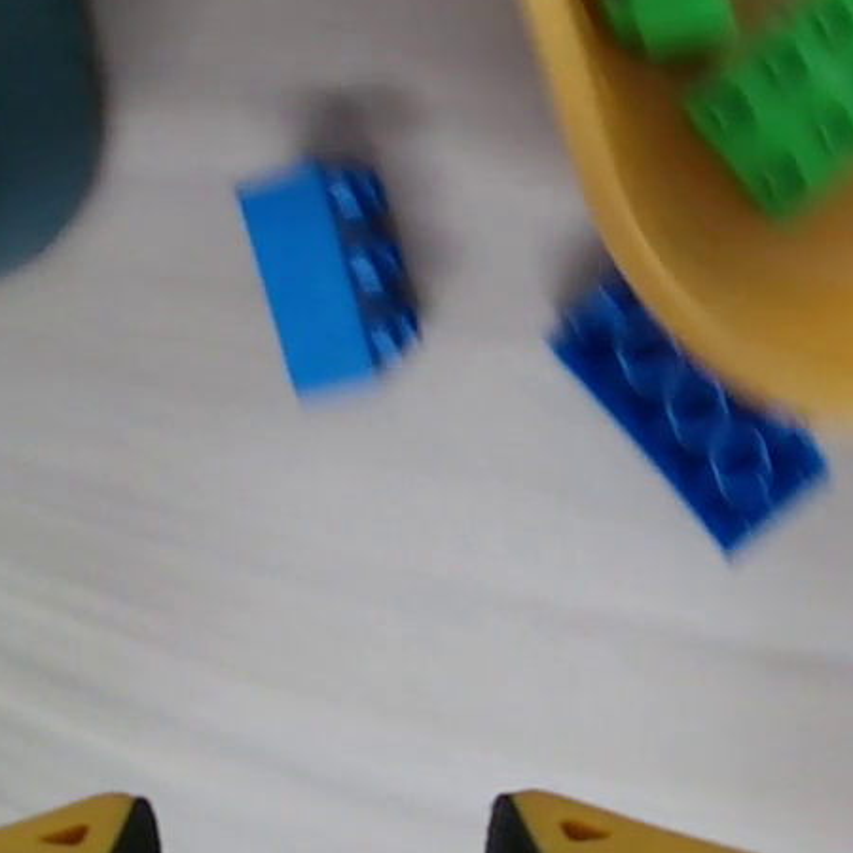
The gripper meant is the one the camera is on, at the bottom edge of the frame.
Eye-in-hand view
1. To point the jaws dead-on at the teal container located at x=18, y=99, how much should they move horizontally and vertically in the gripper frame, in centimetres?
Left: 7.1 cm and up: 8.0 cm.
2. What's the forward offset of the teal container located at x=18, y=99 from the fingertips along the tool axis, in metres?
0.112 m.
